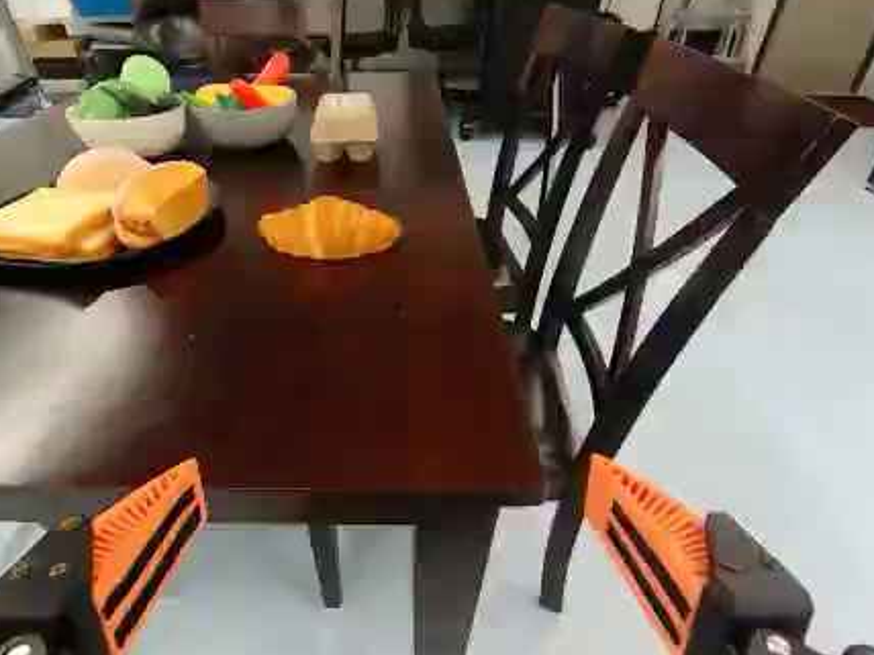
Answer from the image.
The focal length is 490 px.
Is the croissant too broad to fit between fingers with a 3.4 centimeters opening?
Yes.
Which direction, right or left, gets the croissant over to the dark plate @ [164, 245]?
left
The egg carton @ [346, 125] doesn't move. Which direction in the frame, up or down, does the croissant have to travel to reach it?
up
To get the dark plate @ [164, 245] over to the egg carton @ [346, 125], would it have to go right or left in the image?
right
